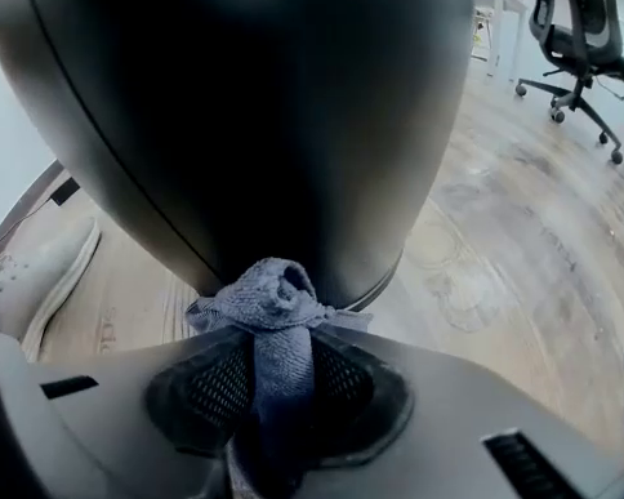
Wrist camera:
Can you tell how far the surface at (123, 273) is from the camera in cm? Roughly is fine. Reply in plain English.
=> Looks like 17 centimeters.
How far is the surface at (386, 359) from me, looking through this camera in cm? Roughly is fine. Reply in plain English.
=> Estimated at 6 centimeters.
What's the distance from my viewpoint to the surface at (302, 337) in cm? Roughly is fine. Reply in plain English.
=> 7 centimeters from the camera.
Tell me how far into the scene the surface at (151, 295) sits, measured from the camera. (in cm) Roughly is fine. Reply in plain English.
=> Looks like 16 centimeters.
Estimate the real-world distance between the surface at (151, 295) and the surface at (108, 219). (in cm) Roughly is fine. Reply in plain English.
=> Around 22 centimeters, point to point.
